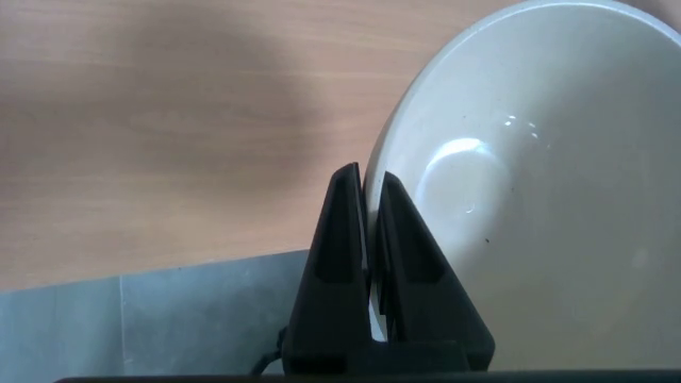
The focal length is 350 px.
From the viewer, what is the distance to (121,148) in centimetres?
24.8

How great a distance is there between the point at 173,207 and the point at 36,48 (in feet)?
0.457

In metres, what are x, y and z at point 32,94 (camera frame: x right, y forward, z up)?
(-0.206, 0.231, 0.070)

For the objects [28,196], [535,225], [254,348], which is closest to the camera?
[535,225]

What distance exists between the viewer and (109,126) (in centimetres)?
24.6

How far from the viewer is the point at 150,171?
25.3cm

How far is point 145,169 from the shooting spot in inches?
9.93

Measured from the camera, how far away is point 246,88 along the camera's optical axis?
0.285 m

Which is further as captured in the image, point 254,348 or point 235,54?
point 254,348

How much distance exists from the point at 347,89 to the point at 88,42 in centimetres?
20.1

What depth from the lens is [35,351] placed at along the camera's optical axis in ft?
1.612

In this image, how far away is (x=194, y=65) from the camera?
27.1 cm

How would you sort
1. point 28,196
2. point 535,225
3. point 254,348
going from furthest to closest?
point 254,348
point 28,196
point 535,225

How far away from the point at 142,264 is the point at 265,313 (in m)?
0.802

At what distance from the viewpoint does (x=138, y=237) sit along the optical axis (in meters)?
0.246

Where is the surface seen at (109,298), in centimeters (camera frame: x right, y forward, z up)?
(-53.7, 80.6, -23.6)

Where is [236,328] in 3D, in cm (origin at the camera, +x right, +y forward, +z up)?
(-28.3, 96.1, -36.3)

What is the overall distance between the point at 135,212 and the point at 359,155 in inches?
7.33

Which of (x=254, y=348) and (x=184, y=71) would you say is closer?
(x=184, y=71)

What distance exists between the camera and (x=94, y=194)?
0.239m

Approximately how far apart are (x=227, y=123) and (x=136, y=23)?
97mm

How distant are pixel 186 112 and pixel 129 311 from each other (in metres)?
0.821
